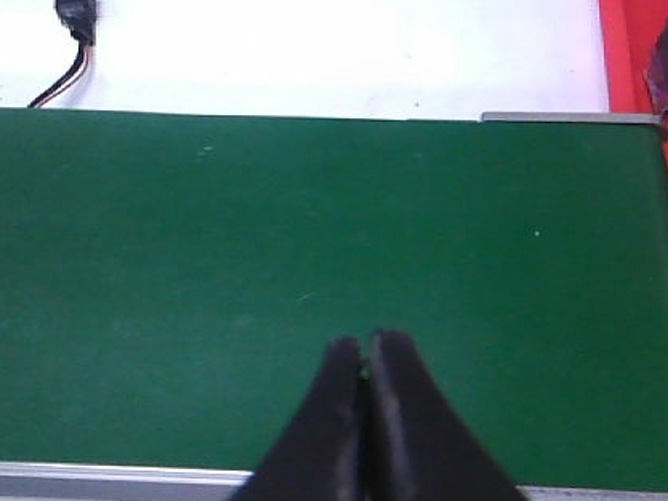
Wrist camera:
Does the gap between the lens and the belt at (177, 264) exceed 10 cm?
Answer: Yes
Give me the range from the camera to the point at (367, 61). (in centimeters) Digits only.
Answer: 43.5
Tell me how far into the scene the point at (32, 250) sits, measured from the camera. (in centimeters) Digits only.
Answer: 31.8
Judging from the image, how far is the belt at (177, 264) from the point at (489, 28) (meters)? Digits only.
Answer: 0.238
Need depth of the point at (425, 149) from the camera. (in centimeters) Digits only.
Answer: 32.7
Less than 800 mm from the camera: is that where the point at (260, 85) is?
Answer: Yes
